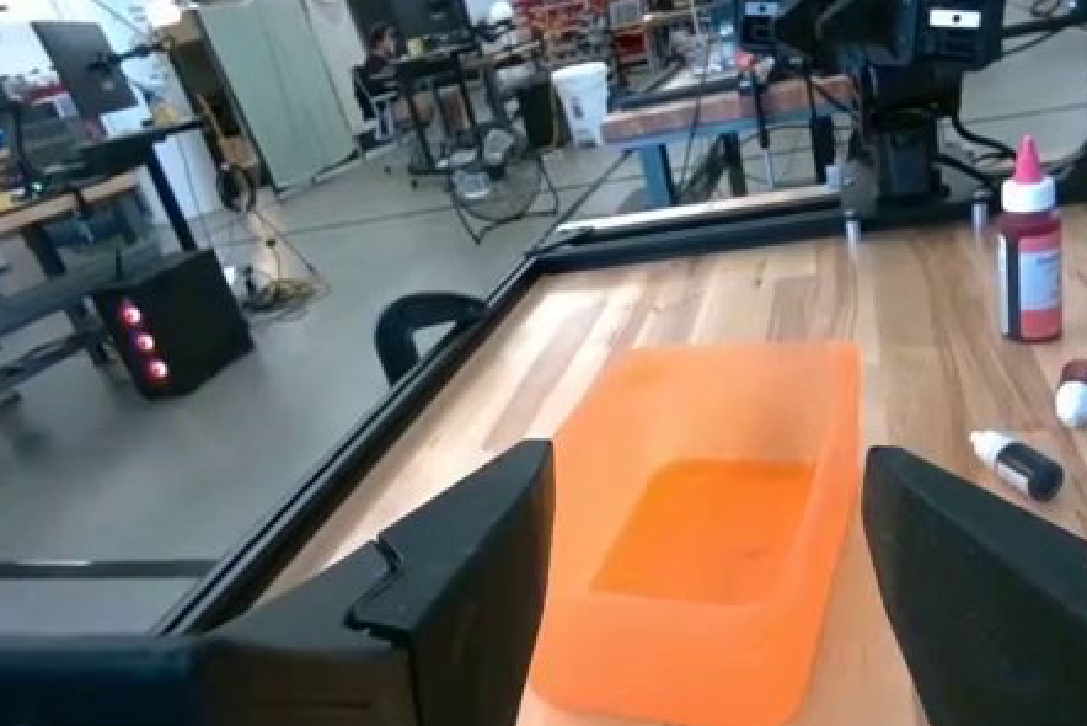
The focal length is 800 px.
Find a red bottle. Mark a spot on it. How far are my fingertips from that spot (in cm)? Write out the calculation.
Where the fingertips would meet: at (726, 486), depth: about 11.0 cm
Red bottle: at (1031, 220), depth: about 45.2 cm
Ahead = object depth - fingertip depth = 45.2 - 11.0 = 34.2 cm
Right of the fingertips: about 20.6 cm
Down from the fingertips: about -9.1 cm
Straight-line distance = sqrt(ahead^2 + right^2 + down^2) = sqrt(34.2^2 + 20.6^2 + (-9.1)^2) = 40.9 cm
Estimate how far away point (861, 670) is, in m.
0.292
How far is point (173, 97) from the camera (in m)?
4.102
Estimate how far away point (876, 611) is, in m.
0.317
